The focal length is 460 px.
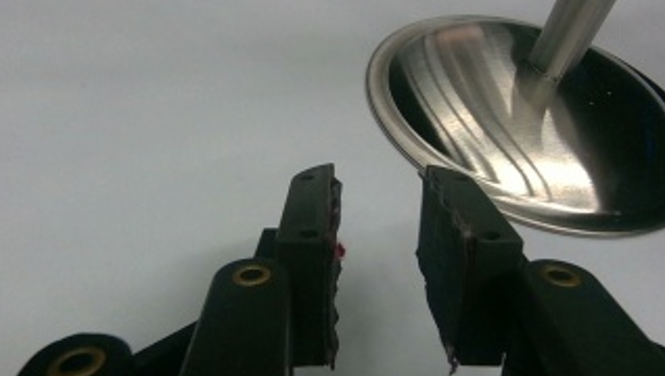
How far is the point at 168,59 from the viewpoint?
0.642 ft

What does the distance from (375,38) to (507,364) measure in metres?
0.185

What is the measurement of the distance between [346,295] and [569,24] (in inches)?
5.14

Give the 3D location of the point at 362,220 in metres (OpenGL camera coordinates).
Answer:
(0.010, -0.011, -0.148)

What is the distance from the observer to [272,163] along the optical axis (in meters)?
0.161

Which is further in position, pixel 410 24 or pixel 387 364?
pixel 410 24

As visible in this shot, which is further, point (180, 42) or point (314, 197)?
point (180, 42)

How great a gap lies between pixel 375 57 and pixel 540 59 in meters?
0.070

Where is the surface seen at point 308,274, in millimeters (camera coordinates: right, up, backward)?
(-4, -14, -74)

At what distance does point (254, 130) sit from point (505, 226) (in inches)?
4.51

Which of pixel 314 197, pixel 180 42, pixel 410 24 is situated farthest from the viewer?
pixel 410 24

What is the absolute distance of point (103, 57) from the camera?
0.631 ft

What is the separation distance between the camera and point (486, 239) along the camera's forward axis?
73mm

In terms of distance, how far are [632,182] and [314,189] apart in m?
0.140

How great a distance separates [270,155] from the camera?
164 millimetres

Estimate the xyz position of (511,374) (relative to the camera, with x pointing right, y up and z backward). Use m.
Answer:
(0.028, -0.030, -0.071)

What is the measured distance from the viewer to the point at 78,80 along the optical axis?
180mm

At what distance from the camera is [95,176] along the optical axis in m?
0.149

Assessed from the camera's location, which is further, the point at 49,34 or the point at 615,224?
the point at 49,34

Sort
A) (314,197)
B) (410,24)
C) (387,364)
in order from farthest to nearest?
(410,24) → (387,364) → (314,197)

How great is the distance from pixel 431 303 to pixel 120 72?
0.526 feet

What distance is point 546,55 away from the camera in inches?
7.36

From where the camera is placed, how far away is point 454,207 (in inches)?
3.26
